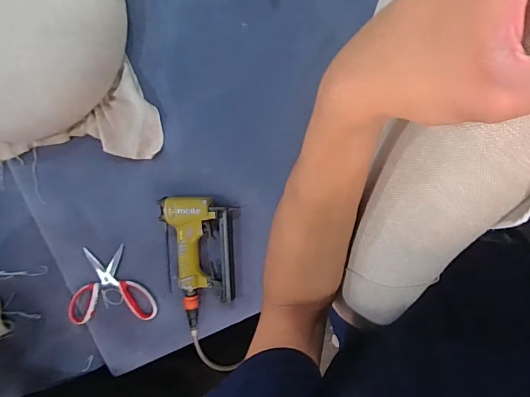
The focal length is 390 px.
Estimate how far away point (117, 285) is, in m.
0.761
